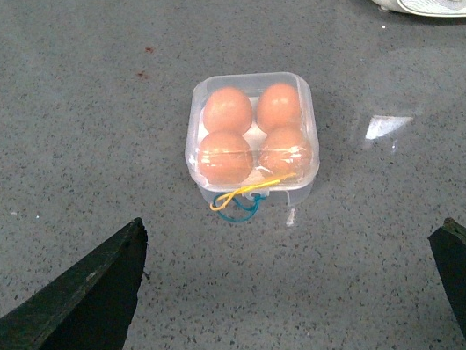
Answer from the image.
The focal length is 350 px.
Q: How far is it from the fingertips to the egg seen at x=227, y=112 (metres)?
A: around 0.188 m
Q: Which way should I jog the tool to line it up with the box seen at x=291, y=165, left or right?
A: right
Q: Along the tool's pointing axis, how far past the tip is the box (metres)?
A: around 0.141 m
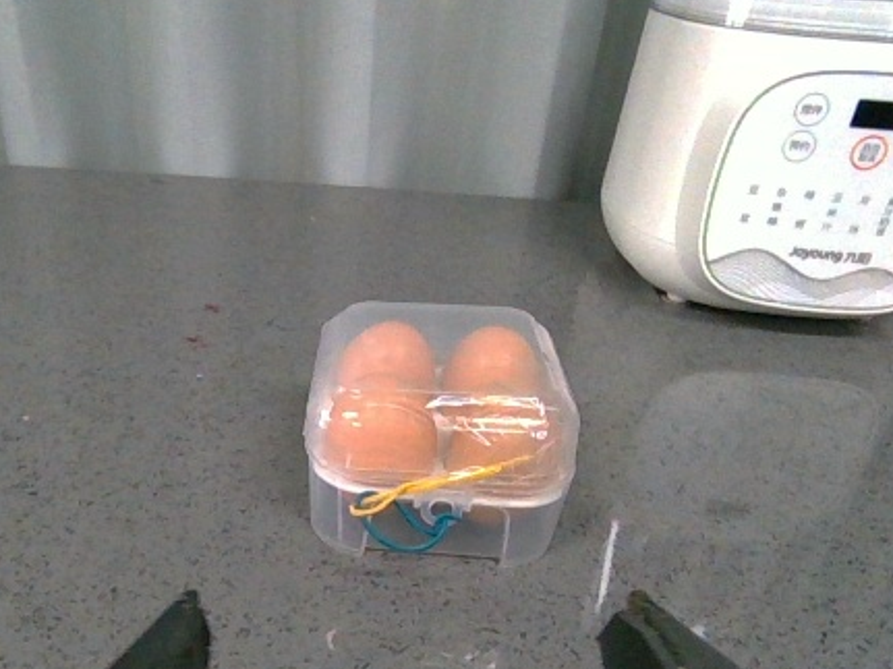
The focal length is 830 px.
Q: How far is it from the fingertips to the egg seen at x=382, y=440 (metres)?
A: around 0.193 m
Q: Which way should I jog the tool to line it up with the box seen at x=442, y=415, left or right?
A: right
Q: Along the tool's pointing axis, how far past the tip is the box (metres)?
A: around 0.192 m
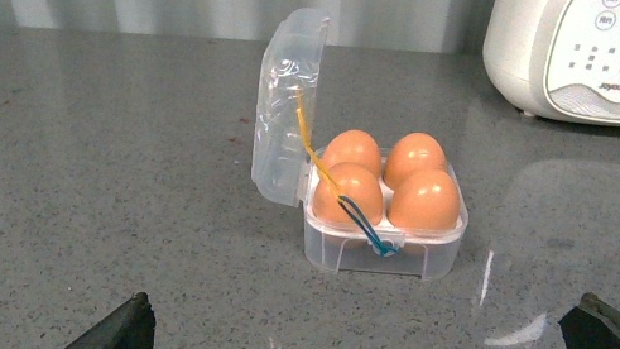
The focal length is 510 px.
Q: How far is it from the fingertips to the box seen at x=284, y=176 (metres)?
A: around 0.198 m
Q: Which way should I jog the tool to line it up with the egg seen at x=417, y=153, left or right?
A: right
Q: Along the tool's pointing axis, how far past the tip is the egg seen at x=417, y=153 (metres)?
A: around 0.226 m
